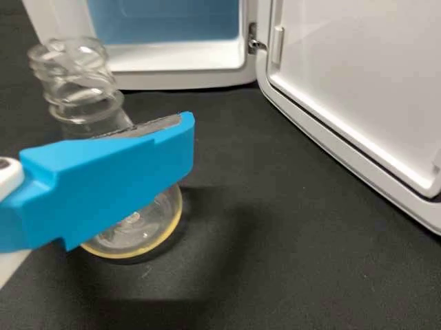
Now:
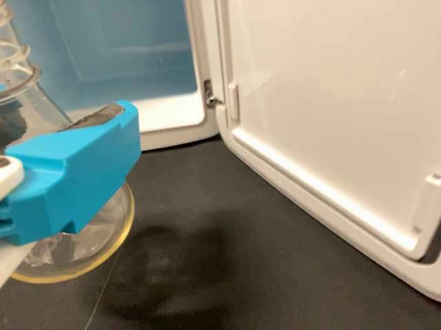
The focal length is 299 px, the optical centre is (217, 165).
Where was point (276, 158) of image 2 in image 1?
[311, 104]
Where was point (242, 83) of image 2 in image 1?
[288, 29]
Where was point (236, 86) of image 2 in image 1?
[283, 29]
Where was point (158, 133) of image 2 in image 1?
[197, 73]
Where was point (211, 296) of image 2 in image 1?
[238, 211]
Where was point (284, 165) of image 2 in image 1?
[318, 110]
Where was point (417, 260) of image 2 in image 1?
[430, 199]
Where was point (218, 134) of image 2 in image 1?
[255, 79]
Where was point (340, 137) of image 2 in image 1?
[378, 81]
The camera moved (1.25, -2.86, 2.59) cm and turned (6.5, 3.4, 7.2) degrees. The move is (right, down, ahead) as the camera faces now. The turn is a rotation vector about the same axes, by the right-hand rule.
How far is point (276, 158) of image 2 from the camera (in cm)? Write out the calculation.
Same point in image 1: (311, 104)
Lens distortion: small
Without the rotation = (311, 104) rotated by (-6.5, -3.4, -7.2) degrees = (284, 130)
Shift in y = 130 - 158 = -28 px
Pixels from centre = 130 - 165 = -35 px
Depth = (focal length × move down - pixels from centre × move ahead) / shift = (299 × (-2.86) - (-35) × 2.59) / (-28) = (-855.14 - (-90.65)) / (-28) = -764.49 / (-28) = 27.3 cm
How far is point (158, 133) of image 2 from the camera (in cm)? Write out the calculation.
Same point in image 1: (197, 73)
Lens distortion: small
Without the rotation = (197, 73) rotated by (-6.5, -3.4, -7.2) degrees = (171, 113)
Shift in y = 113 - 133 = -20 px
Pixels from centre = 113 - 165 = -52 px
Depth = (focal length × move down - pixels from centre × move ahead) / shift = (299 × (-2.86) - (-52) × 2.59) / (-20) = (-855.14 - (-134.68)) / (-20) = -720.46 / (-20) = 36.0 cm
